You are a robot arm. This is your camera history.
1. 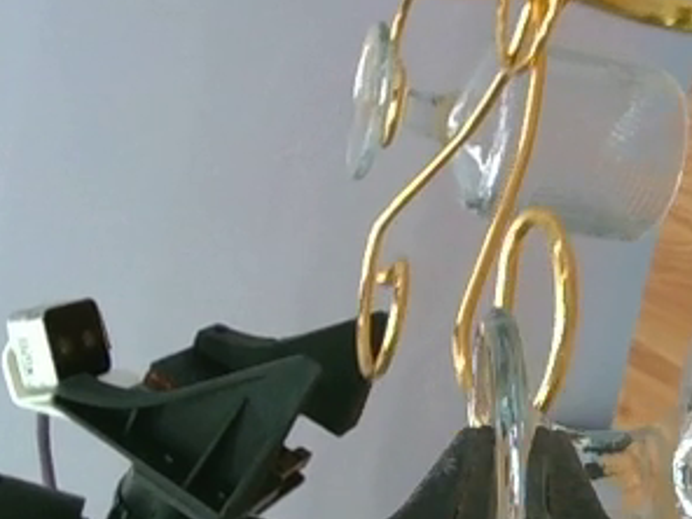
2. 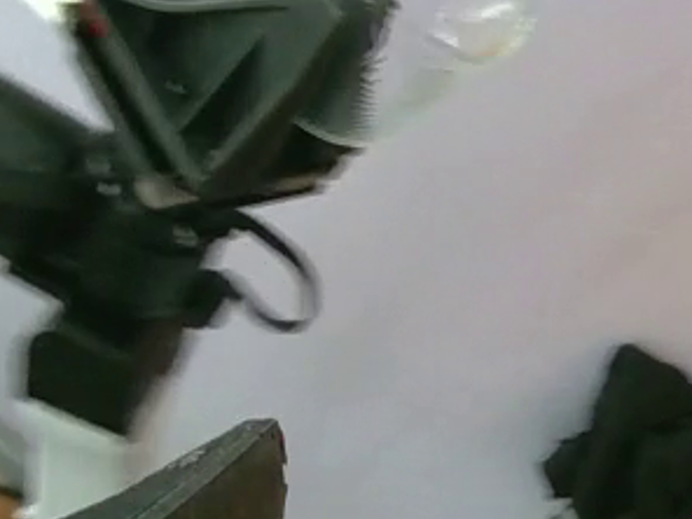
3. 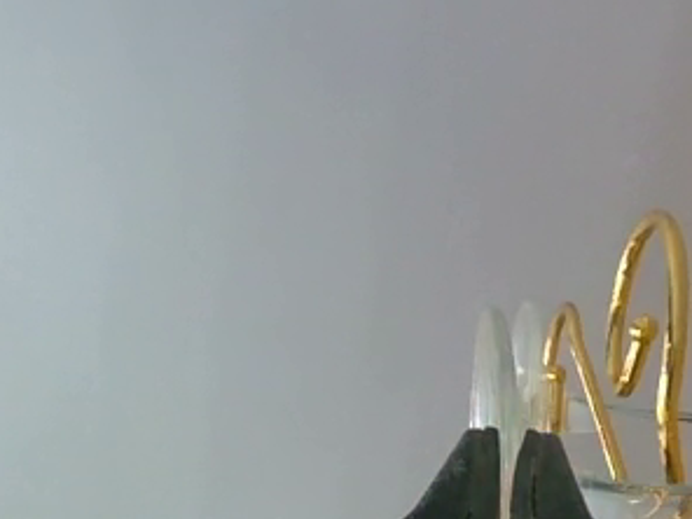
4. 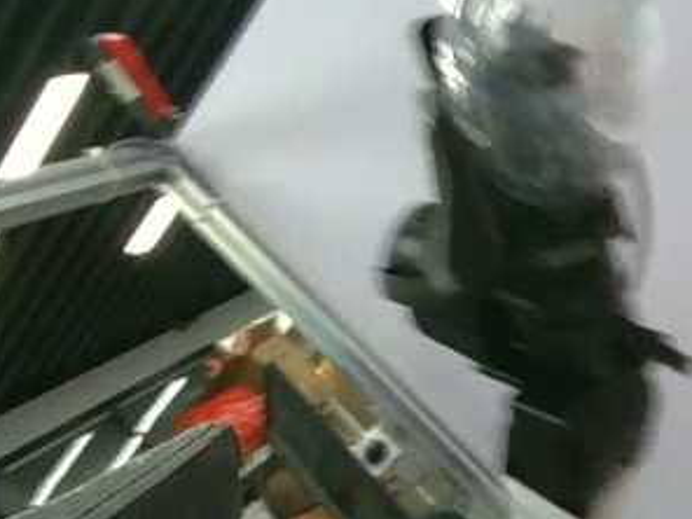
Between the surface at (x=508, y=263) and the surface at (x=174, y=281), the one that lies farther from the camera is the surface at (x=174, y=281).
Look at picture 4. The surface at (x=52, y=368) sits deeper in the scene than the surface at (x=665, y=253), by 388.0 cm.
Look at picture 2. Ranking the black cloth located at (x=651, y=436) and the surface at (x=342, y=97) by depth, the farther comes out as the black cloth located at (x=651, y=436).
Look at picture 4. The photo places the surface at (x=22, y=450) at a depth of 456.8 cm.
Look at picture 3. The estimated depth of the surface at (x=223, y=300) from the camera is 84.3 cm.
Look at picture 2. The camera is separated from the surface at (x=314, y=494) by 92.0 cm.
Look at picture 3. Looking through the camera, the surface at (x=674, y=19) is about 76.6 cm away.
